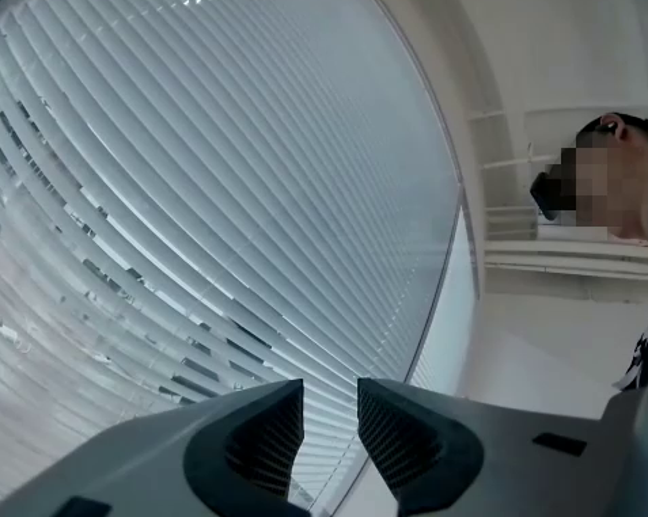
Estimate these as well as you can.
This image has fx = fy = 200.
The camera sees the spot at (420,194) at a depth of 54 centimetres.
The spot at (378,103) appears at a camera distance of 41 centimetres.
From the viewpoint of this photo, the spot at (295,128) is 27 centimetres away.
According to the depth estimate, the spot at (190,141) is 18 centimetres from the camera.
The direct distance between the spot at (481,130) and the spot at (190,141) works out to 187 centimetres.
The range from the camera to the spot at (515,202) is 135 centimetres.
